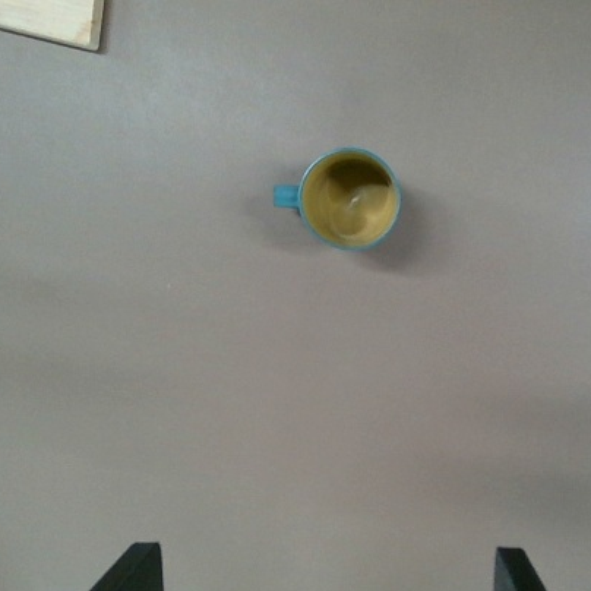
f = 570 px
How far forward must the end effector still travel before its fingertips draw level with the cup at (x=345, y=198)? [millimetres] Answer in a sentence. Looking down the gripper's axis, the fingertips are behind the cup at (x=345, y=198) by 399 mm.
